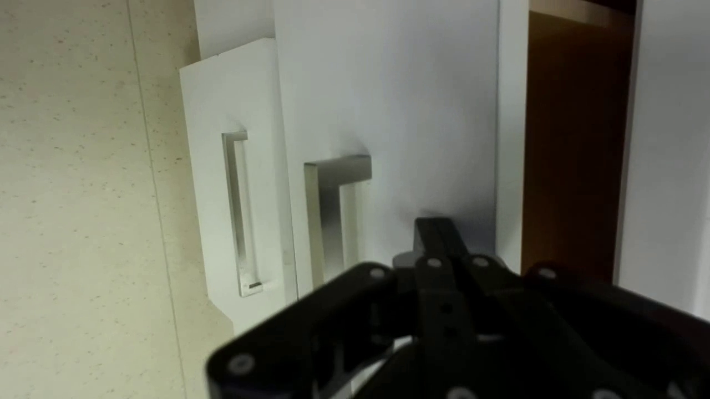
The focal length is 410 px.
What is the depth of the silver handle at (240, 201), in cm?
62.4
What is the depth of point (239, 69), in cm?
56.4
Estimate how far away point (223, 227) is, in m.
0.687
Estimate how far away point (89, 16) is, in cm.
75.2
